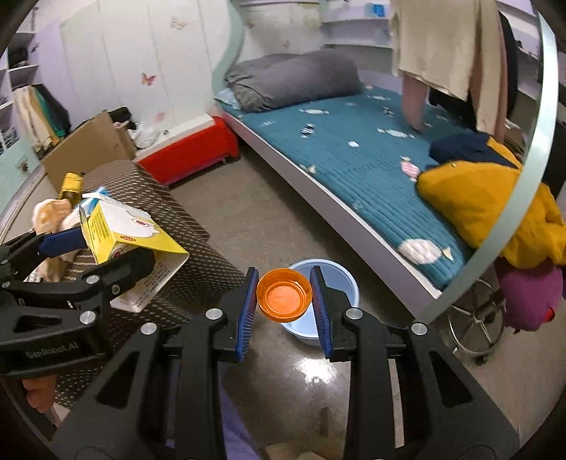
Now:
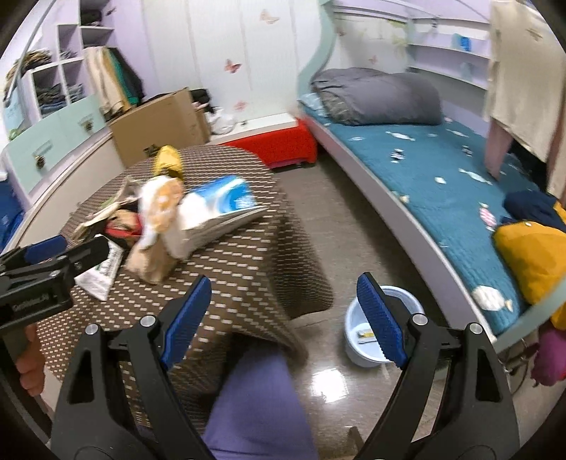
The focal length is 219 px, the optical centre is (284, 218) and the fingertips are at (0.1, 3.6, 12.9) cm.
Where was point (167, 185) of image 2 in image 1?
[49, 204]
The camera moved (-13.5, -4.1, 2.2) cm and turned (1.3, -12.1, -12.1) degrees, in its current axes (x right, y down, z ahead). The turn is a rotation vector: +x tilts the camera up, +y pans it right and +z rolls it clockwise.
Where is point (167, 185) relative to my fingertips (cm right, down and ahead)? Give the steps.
Same point in image 1: (49, 204)
Lens distortion: too large to triangulate
Estimated depth: about 18.6 cm
Right of the camera: about -11.1 cm
Down from the camera: about -3.1 cm
From the fingertips = (right, down, depth) - fingertips = (-11.1, -3.1, 18.6) - (0.1, 3.6, 12.9) = (-11.2, -6.7, 5.7) cm
If I closed now, would that point be between the fingertips? no
